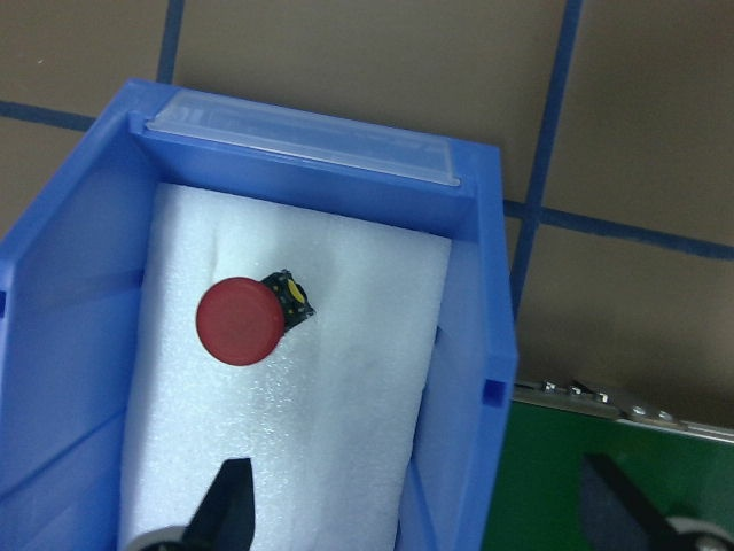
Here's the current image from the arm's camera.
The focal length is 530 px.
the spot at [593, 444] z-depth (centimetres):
27.6
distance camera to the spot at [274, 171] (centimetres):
27.7
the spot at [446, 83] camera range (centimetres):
32.8
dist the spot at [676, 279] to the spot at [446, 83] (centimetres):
19.2
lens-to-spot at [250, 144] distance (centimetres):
26.6
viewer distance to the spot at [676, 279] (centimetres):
34.0
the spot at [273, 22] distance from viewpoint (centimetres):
32.4
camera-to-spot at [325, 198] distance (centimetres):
29.2
